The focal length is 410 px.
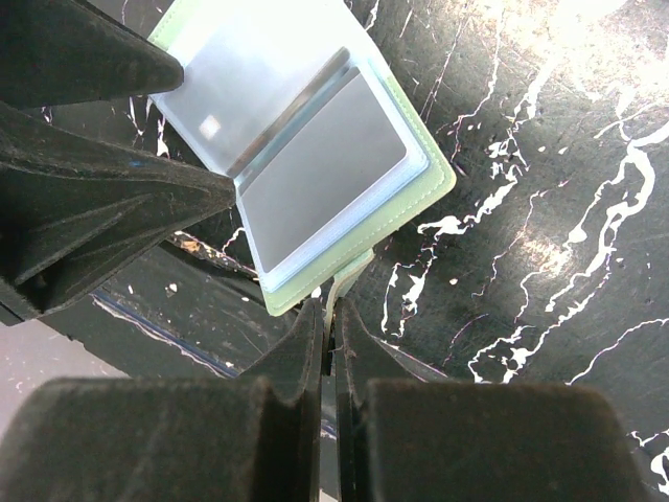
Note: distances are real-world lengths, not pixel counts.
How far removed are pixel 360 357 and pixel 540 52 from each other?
149mm

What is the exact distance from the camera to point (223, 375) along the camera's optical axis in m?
0.278

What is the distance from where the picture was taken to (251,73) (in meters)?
0.189

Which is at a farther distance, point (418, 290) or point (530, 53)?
point (418, 290)

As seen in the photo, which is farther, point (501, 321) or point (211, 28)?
point (501, 321)

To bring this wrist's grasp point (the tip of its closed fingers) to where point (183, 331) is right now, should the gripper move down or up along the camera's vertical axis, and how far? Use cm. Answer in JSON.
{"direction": "down", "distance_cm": 3.2}

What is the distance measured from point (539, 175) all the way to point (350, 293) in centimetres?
11.1

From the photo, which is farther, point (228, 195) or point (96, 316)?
point (96, 316)

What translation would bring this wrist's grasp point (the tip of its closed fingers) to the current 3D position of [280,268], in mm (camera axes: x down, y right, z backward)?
(-14, -23, -34)

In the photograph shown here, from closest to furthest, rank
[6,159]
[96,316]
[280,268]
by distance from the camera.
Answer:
[6,159]
[280,268]
[96,316]

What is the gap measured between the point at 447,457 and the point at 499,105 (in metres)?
0.177

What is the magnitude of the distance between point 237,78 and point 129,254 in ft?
0.322

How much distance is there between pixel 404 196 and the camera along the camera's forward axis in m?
0.150

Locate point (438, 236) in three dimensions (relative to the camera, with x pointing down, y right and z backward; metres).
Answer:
(-0.009, 0.051, -0.204)

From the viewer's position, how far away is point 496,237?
196mm

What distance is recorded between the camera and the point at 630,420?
8.31 inches

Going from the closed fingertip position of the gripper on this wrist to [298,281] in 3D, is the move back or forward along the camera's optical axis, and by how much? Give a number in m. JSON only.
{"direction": "forward", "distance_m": 0.028}

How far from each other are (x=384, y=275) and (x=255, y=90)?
0.368 feet

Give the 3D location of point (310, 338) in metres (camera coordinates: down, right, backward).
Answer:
(0.021, -0.006, -0.103)

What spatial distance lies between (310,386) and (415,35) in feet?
0.528

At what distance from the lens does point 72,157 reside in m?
0.103

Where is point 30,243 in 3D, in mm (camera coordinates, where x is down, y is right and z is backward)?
(-4, -89, -118)

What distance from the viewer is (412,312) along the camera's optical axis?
22.3 centimetres

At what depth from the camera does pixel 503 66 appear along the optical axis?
169 millimetres

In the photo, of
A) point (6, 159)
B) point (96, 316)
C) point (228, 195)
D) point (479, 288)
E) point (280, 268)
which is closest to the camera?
point (6, 159)

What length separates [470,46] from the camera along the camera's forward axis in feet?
0.558

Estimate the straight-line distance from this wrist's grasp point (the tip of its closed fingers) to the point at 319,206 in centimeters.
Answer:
4.6
